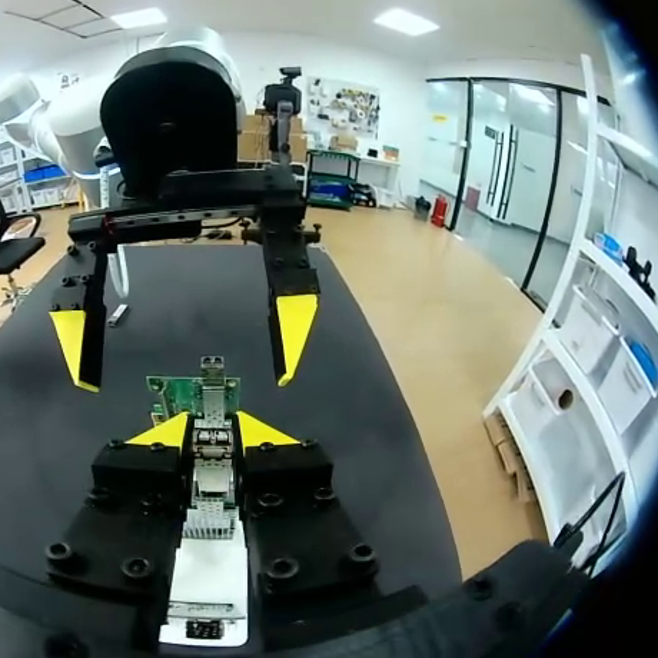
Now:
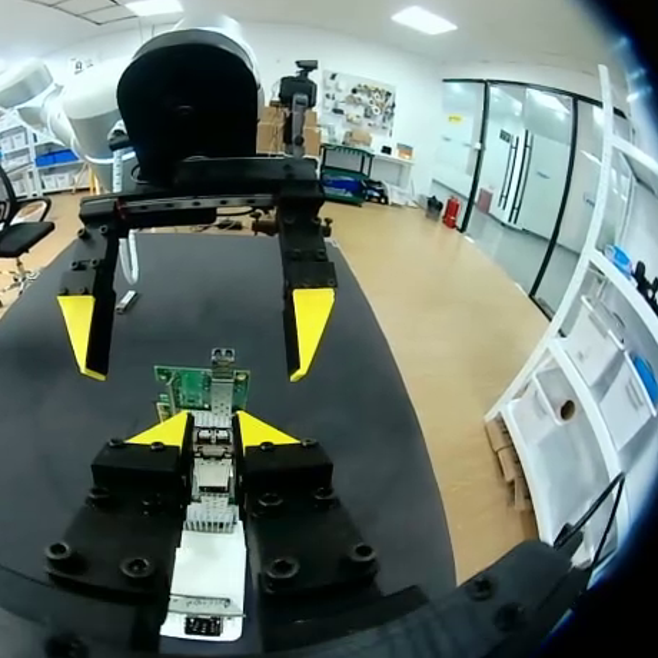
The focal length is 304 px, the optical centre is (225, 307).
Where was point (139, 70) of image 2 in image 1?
[121, 89]
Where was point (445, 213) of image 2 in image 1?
[433, 213]
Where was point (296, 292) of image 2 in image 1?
[280, 299]
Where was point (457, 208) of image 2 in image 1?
[445, 207]
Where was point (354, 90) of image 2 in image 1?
[338, 95]
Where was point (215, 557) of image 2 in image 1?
[215, 563]
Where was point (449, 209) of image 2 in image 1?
[438, 208]
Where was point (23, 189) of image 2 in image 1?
[13, 205]
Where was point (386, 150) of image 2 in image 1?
[372, 153]
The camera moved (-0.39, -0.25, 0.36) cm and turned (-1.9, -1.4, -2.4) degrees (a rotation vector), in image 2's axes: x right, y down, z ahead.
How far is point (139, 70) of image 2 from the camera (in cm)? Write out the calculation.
Same point in image 1: (121, 89)
Lens distortion: too large to triangulate
Estimated depth ≈ 9.8 cm
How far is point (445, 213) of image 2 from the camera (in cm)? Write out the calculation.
Same point in image 1: (433, 213)
Lens distortion: too large to triangulate
Estimated depth ≈ 311.1 cm
